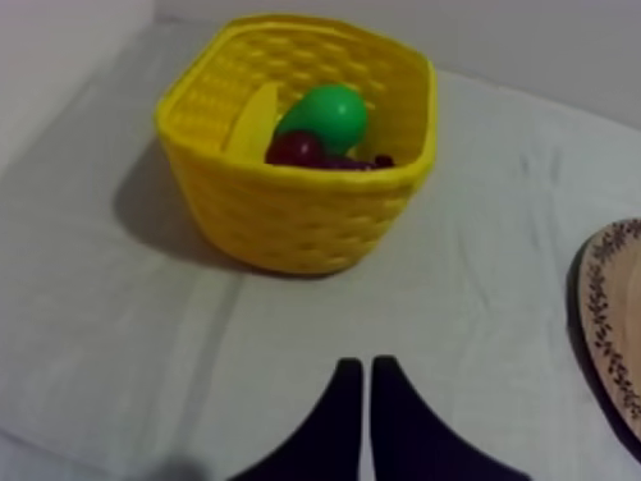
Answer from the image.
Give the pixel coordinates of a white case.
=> I'd need a view that shows the white case, and this one doesn't.
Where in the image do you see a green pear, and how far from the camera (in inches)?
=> (326, 115), 16.1 inches
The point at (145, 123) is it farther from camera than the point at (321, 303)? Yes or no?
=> Yes
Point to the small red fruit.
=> (294, 149)
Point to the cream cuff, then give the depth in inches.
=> I can't find the cream cuff in this picture.
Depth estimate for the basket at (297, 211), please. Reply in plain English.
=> From the viewpoint of this photo, the basket at (297, 211) is 11.4 inches away.
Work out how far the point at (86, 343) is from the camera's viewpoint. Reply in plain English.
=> The camera sees the point at (86, 343) at a depth of 12.0 inches.
